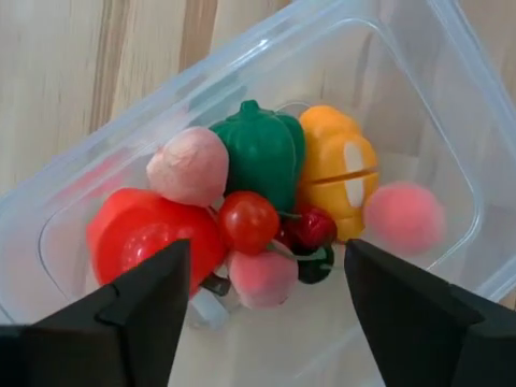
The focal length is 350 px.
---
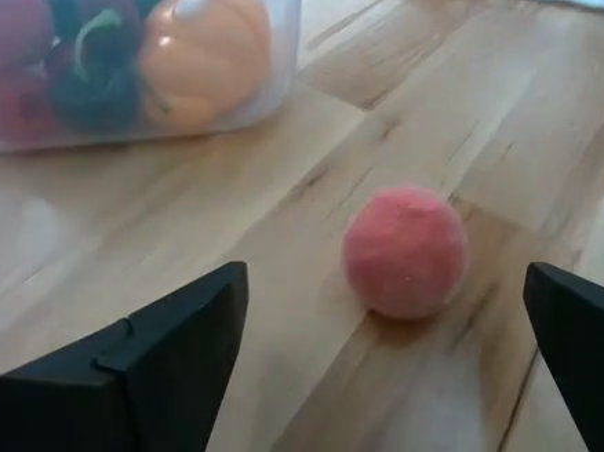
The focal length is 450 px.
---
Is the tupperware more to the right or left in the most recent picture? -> left
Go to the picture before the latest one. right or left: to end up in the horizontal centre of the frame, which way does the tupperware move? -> left
